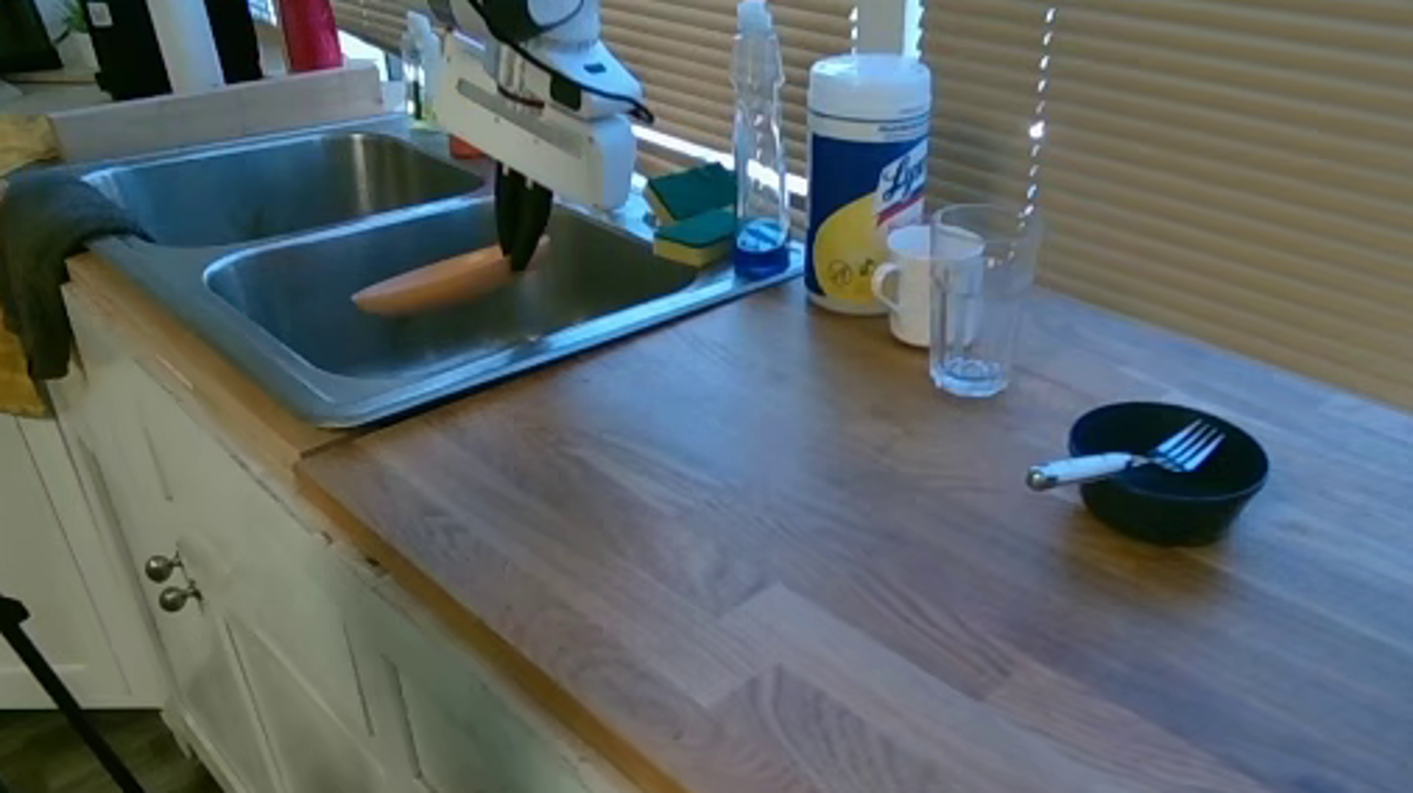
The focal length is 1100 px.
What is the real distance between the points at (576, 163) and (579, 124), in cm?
3.7
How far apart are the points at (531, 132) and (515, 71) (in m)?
0.058
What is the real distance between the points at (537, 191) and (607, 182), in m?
0.087
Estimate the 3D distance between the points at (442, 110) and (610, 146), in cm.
18.7
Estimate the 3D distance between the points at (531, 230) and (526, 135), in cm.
8.8
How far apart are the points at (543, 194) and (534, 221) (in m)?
0.031
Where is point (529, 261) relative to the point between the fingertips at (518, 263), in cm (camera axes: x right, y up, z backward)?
1.1, 0.2, 0.4
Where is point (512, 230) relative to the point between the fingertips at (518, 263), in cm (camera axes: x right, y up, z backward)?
0.2, 2.4, 2.9
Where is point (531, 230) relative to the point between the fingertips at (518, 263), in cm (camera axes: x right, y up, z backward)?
2.0, 2.3, 3.3
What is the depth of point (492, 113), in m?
0.915
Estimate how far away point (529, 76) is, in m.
0.848
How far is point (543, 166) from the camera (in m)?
0.905
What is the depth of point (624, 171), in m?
0.886
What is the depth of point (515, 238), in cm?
96.7
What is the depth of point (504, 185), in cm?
95.0
